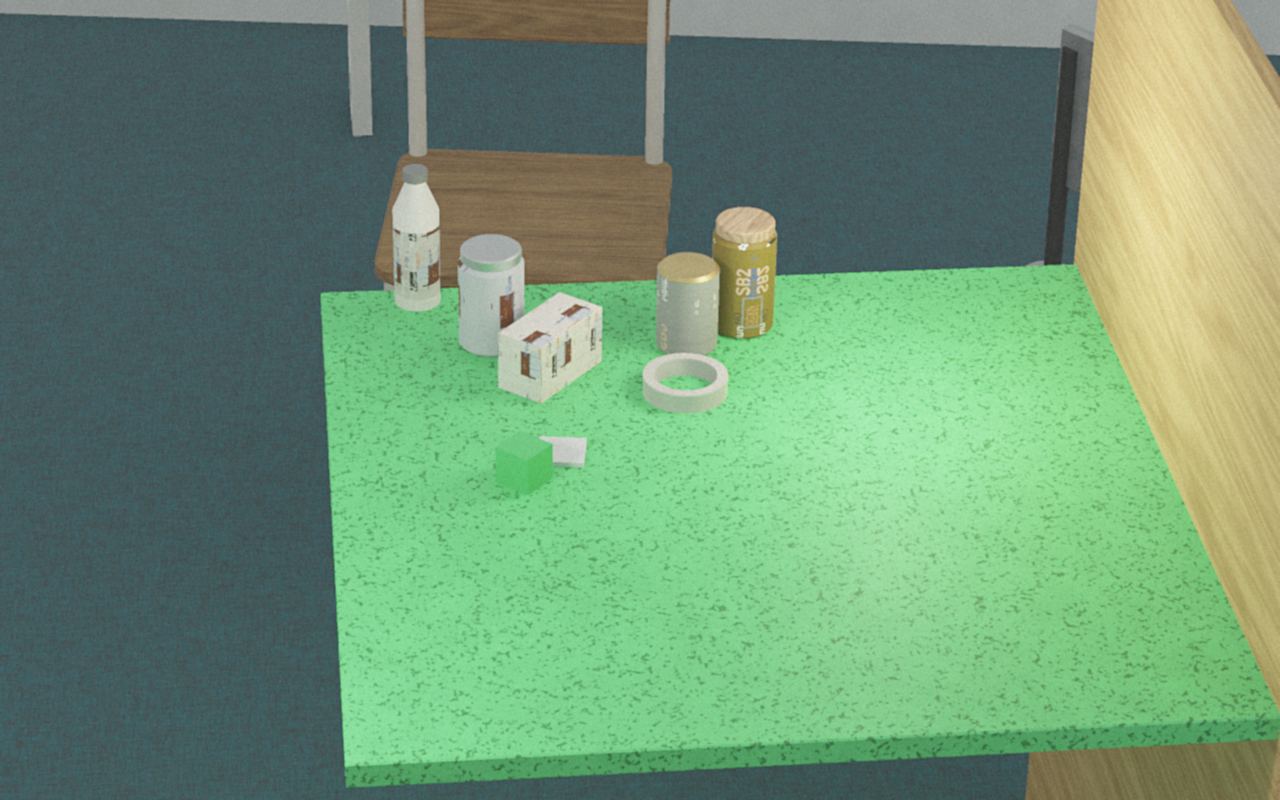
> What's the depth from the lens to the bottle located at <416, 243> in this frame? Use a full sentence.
The camera sees the bottle located at <416, 243> at a depth of 13.6 feet.
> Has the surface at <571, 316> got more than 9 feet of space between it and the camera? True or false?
true
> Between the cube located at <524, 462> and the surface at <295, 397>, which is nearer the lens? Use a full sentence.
Between the surface at <295, 397> and the cube located at <524, 462>, the lens is nearest to the cube located at <524, 462>.
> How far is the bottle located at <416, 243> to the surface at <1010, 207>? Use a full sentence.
The bottle located at <416, 243> and the surface at <1010, 207> sit about 7.9 feet from each other.
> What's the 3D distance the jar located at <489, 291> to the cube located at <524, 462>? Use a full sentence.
The distance of the jar located at <489, 291> from the cube located at <524, 462> is about 1.0 feet.
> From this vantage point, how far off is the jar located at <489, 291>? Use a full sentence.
Relative to the camera, the jar located at <489, 291> sits at a depth of 13.2 feet.
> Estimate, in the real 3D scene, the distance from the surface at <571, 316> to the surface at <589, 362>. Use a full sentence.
The surface at <589, 362> lies at a distance from the surface at <571, 316> of about 0.2 feet.
